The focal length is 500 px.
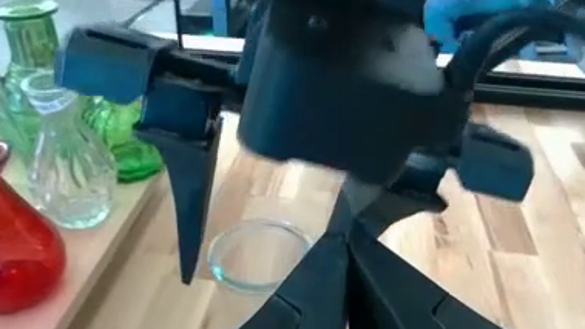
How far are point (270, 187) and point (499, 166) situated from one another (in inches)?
13.35

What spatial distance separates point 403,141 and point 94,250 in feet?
0.96

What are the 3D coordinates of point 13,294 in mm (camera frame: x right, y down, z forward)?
(-165, 77, 297)

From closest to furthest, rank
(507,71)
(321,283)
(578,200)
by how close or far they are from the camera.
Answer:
(321,283), (578,200), (507,71)

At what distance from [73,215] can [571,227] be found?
1.429 feet

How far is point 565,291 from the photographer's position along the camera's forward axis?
1.293 ft

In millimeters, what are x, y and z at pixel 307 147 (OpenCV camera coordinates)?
(4, -5, 137)

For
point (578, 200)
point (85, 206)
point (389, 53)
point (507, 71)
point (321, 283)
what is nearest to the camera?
point (321, 283)

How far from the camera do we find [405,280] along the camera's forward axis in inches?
3.11

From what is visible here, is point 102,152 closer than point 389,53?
No

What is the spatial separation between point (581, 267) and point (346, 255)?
0.41 meters

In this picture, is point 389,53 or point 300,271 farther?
point 389,53

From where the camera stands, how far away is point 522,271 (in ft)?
1.35

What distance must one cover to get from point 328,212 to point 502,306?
0.17 metres

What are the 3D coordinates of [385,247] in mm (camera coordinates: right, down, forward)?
(18, 16, 95)

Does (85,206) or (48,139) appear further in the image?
(85,206)

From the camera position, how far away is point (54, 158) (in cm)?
35.2

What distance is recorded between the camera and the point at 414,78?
0.13m

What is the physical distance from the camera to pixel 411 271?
8.3 cm

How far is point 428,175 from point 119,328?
26.5 cm

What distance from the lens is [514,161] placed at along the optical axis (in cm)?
18.8

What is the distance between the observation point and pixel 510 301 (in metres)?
0.38

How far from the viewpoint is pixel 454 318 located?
0.07 m
